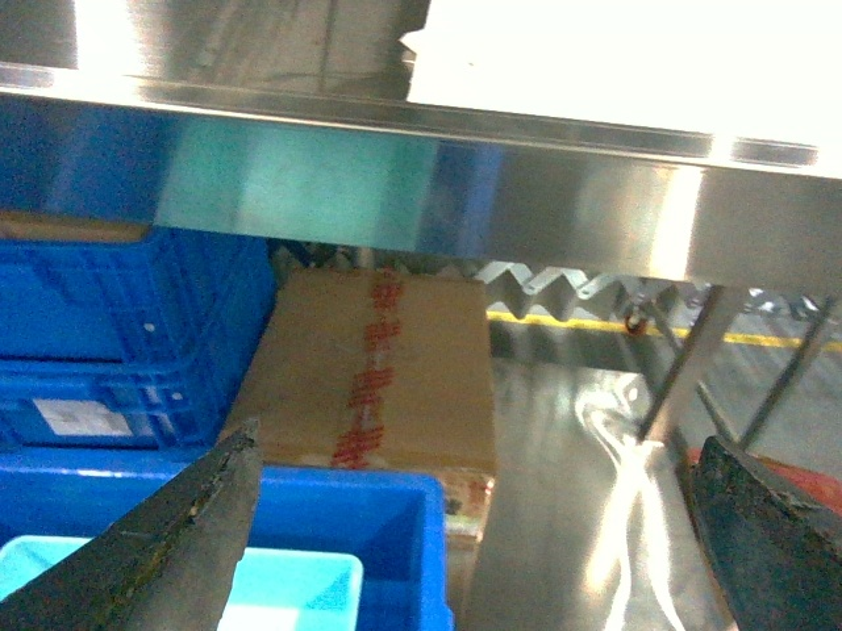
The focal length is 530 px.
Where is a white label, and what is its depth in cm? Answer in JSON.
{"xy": [69, 417], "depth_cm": 65.3}
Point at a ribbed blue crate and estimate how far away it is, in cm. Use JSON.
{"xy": [167, 404], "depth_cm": 63.2}
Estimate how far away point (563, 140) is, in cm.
25.6
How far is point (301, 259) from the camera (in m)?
1.032
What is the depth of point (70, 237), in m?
0.512
